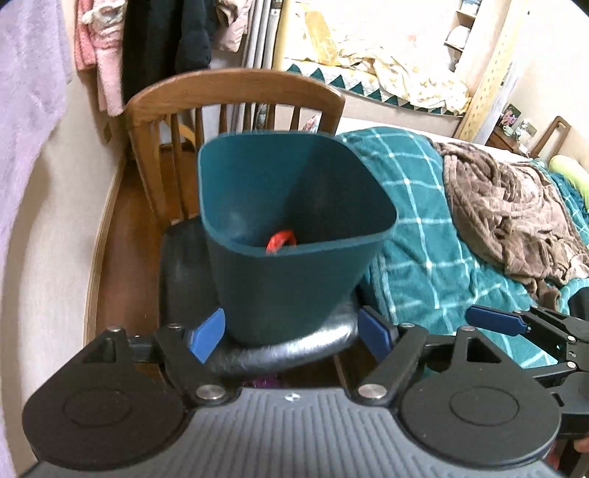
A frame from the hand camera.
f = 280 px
Seen from the camera, the teal bin seen at [294, 228] lies at a depth of 20 inches.
Ranking the chair seen at [235, 92] and the surface at [75, 220] by depth, the farther comes out as the surface at [75, 220].
From the look of it, the bed seen at [423, 235] is 21 inches from the camera.
Of the pair the surface at [279, 216] and the surface at [249, 19], the one farther out is the surface at [249, 19].
From the lens, the surface at [114, 60] is about 26 inches away.
